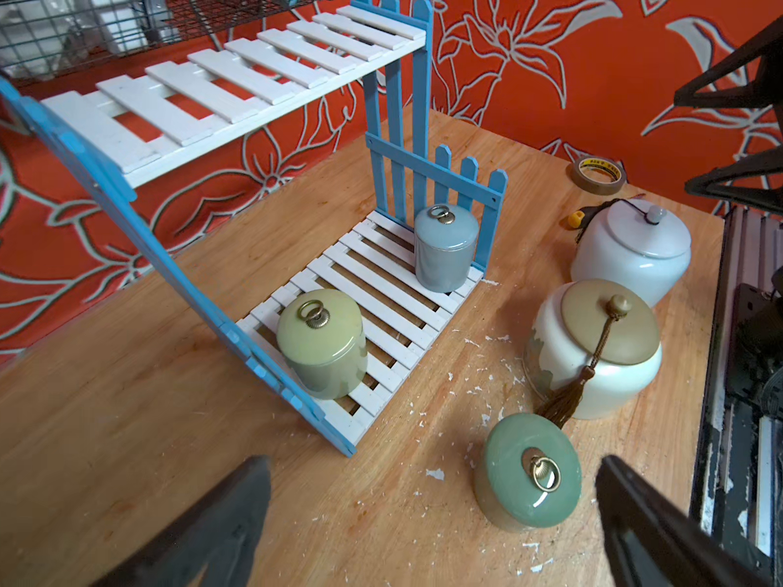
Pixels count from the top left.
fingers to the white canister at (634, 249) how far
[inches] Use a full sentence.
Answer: Measured at the fingertips, my distance to the white canister at (634, 249) is 15.5 inches.
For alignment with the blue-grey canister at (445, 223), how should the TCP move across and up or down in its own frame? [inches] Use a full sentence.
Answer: The sideways and vertical offset from the gripper's axis to the blue-grey canister at (445, 223) is 0.8 inches right and 1.2 inches down.
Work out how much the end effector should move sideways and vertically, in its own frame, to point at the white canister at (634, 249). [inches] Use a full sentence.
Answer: The sideways and vertical offset from the gripper's axis to the white canister at (634, 249) is 9.6 inches right and 2.2 inches down.
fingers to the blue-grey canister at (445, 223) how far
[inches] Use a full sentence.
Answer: Measured at the fingertips, my distance to the blue-grey canister at (445, 223) is 12.9 inches.
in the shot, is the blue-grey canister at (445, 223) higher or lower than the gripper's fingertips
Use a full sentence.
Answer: The blue-grey canister at (445, 223) is higher in the shot.
